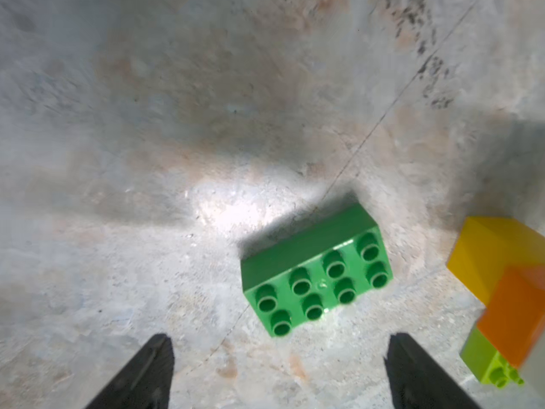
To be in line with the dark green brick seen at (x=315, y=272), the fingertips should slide 0.015 meters right.
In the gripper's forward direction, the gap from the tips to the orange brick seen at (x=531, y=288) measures 0.014 meters.
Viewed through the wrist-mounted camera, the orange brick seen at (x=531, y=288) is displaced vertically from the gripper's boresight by 0.008 meters up.
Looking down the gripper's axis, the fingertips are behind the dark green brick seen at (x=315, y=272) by 0.032 meters.
